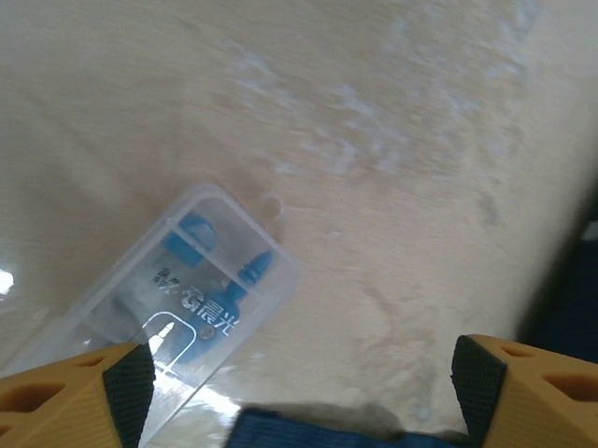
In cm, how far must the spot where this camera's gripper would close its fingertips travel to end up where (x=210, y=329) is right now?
3.9

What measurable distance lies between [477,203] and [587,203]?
0.081 meters

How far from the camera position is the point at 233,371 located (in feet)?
0.424

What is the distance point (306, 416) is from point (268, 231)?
85 mm

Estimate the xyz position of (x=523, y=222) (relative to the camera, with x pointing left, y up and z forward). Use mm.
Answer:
(-109, 0, 172)

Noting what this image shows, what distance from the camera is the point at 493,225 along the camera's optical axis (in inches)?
6.45

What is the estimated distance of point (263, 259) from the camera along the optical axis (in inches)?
4.79

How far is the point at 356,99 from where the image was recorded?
11.9 cm

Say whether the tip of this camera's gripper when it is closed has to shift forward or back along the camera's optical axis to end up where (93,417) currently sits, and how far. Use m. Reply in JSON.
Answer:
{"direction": "back", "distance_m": 0.024}

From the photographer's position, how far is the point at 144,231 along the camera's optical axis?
104 millimetres

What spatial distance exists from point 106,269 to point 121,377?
34 millimetres

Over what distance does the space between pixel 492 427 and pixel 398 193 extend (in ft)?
0.267

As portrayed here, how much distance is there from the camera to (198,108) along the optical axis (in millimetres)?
101

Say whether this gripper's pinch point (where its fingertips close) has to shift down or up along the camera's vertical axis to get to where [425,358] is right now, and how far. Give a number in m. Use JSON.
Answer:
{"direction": "down", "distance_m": 0.031}

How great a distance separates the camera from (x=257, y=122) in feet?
0.355

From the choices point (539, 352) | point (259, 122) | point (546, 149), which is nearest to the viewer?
point (539, 352)

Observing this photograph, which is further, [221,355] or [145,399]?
[221,355]

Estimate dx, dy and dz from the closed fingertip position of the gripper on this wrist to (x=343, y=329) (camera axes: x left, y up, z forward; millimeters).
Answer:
(-18, -9, 51)

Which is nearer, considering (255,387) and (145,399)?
(145,399)

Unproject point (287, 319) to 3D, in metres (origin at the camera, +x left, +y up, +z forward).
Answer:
(0.003, -0.036, 0.133)

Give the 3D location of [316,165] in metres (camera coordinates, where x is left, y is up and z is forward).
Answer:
(-0.007, 0.018, 0.120)

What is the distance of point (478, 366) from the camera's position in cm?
8.1

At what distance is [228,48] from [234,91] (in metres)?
0.012

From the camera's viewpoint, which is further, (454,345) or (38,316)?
(454,345)

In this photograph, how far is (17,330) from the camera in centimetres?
9.7

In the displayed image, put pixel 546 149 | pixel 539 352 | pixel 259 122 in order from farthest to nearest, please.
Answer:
pixel 546 149 → pixel 259 122 → pixel 539 352

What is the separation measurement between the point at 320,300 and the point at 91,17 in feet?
0.358
